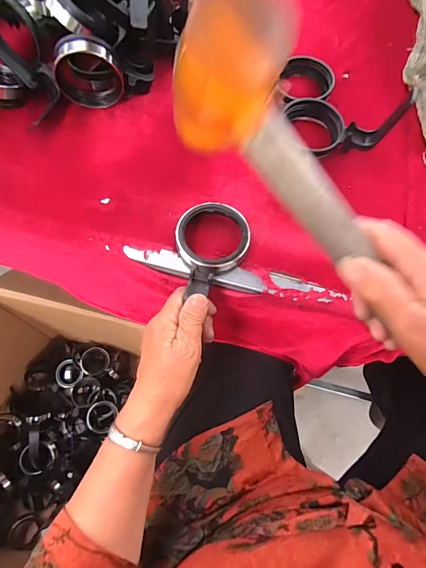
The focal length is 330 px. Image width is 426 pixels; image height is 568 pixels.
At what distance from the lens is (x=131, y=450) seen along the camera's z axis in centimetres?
26.2

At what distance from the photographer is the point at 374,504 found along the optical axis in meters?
0.297

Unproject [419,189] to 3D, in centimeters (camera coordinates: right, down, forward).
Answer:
(22.7, -10.4, 36.0)

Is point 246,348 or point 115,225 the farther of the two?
point 246,348

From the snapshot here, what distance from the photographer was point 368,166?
37.0 cm

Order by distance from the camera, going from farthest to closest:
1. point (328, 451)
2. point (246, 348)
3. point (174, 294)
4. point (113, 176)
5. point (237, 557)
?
1. point (328, 451)
2. point (246, 348)
3. point (113, 176)
4. point (174, 294)
5. point (237, 557)

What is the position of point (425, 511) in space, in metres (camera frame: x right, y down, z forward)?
(0.219, 0.234, 0.338)

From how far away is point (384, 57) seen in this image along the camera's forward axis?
43.9 centimetres

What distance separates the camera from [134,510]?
26.0 cm

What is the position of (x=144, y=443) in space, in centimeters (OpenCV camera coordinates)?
(-5.5, 12.9, 26.5)

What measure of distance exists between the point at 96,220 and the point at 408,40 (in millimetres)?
485

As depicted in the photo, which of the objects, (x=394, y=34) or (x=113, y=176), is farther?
(x=394, y=34)

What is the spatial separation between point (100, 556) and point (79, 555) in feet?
0.047

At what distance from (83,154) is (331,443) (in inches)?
39.54

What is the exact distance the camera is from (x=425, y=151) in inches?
14.63

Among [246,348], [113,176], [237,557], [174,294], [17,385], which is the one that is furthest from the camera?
[17,385]

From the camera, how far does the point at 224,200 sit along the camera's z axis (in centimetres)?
34.8

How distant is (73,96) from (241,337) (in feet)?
1.120

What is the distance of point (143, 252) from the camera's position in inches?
12.79

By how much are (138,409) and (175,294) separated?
0.106 metres

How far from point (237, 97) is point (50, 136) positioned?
0.910 ft

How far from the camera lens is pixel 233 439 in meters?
0.354

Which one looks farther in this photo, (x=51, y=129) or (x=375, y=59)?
(x=375, y=59)
